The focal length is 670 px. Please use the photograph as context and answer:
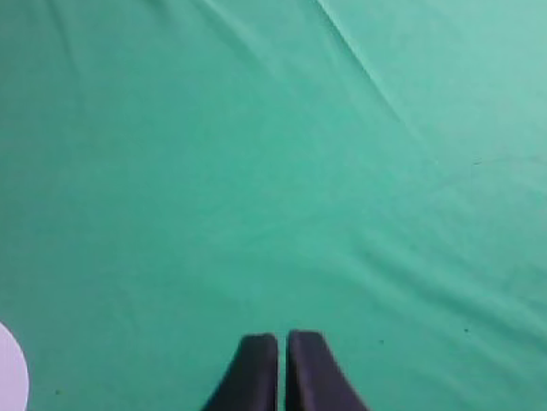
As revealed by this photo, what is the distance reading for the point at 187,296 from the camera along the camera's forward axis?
40.5cm

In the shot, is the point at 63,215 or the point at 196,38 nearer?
the point at 63,215

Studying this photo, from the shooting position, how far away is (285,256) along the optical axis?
428 mm

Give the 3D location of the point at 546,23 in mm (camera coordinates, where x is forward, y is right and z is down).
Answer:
(613, 248, -165)

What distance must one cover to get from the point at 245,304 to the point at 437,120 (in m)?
0.224

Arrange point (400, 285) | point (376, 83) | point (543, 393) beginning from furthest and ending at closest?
point (376, 83)
point (400, 285)
point (543, 393)

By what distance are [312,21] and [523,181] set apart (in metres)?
0.229

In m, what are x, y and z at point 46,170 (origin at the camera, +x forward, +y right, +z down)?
(0.458, -0.154, -0.024)

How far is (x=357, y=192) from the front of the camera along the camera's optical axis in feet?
1.532

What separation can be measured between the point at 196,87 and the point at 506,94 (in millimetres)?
250

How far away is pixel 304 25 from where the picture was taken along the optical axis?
58.4 centimetres

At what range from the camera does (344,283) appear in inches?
16.51

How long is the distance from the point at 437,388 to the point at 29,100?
1.150ft

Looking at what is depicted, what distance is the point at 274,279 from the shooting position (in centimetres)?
41.7

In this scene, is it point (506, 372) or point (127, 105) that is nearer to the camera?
point (506, 372)

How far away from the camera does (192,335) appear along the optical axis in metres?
0.389

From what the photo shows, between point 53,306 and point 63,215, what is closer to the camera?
point 53,306

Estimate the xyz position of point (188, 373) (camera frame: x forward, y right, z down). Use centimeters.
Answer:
(37.4, -4.7, 9.4)

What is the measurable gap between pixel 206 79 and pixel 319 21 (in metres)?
0.127

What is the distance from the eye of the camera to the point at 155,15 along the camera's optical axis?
22.68 inches

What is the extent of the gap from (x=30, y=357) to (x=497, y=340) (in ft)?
0.887

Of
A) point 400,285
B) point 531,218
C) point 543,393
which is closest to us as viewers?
point 543,393

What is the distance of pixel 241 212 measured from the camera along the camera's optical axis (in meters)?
0.448
